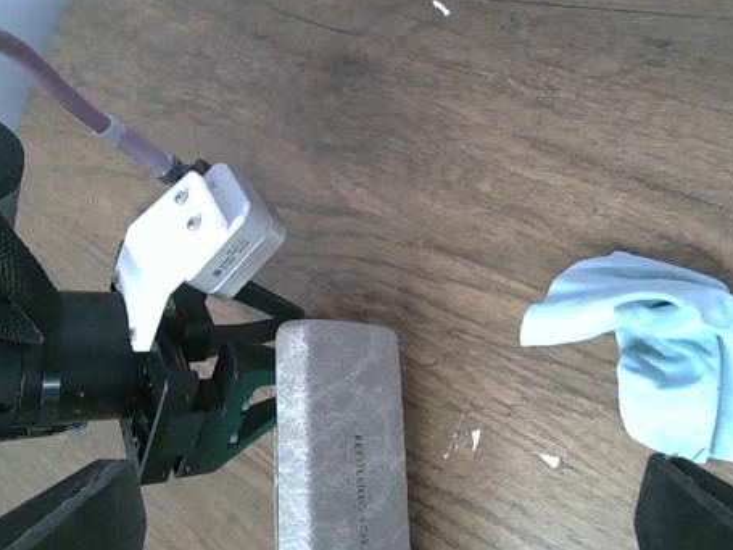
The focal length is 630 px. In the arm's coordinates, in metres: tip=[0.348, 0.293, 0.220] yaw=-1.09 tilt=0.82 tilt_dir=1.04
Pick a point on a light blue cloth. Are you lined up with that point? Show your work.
Light blue cloth: at (724, 379)
Where the gripper would land, going straight down: (624, 446)
Error right in the picture ≈ 0.041 m
Error up in the picture ≈ 0.026 m
Picture right, in the arm's axes = (cos(yaw), sin(yaw)) = (cos(-1.09), sin(-1.09)) = (0.462, -0.887)
Picture up, in the arm's axes = (-sin(yaw), cos(yaw)) = (0.887, 0.462)
Move = error right · picture right + error up · picture up = 0.041 · (0.462, -0.887) + 0.026 · (0.887, 0.462) = (0.042, -0.024) m
Goal = tip + move = (0.348, 0.293) + (0.042, -0.024) = (0.390, 0.269) m
Length of the move = √(0.042² + (-0.024)²) = 0.048 m
Lined up (within 0.02 m)? 0.048 ≥ 0.02, so no
